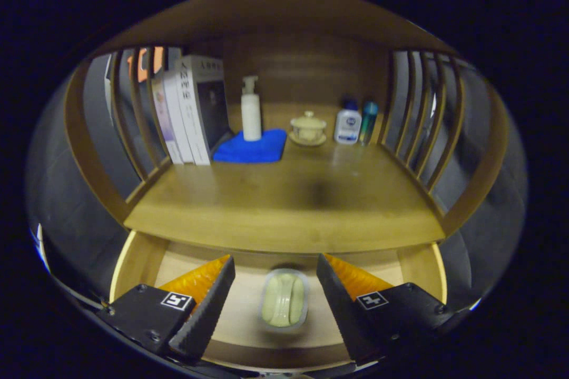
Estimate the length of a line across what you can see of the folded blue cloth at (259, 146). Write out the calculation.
Real size ≈ 14.2 cm
Edges: (217, 148), (284, 145)
Size in pixels = √((284 − 217)² + (148 − 145)²) = 67 px
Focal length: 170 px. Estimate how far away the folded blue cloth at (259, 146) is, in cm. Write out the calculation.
Depth = focal length × real size ÷ size in pixels = 170 × 14.2 ÷ 67 = 36.0 cm
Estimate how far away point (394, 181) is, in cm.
27.0
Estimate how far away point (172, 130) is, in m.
0.27
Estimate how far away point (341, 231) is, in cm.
19.2
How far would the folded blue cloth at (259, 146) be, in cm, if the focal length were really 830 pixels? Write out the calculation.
Depth = focal length × real size ÷ size in pixels = 830 × 14.2 ÷ 67 = 175.9 cm
